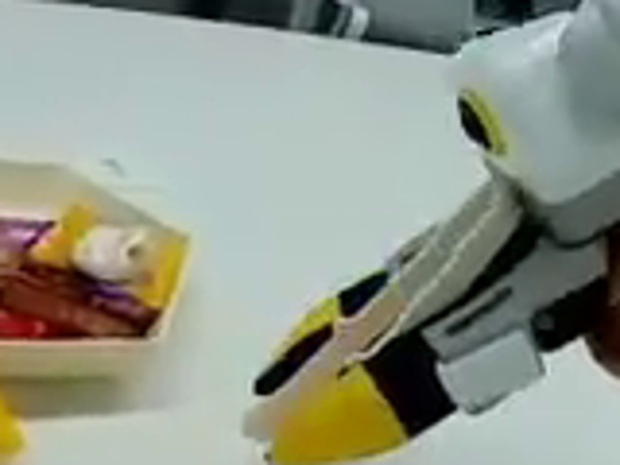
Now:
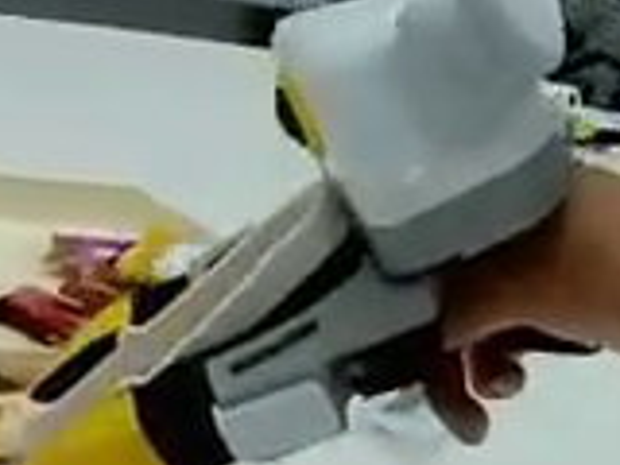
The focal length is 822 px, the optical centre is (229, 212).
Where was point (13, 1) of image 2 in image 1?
out of view
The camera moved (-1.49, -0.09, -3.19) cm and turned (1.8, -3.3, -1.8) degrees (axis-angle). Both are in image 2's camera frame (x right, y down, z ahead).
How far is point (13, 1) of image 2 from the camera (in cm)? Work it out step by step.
Same point in image 1: out of view, so can't triangulate
Depth ≈ 267.8 cm
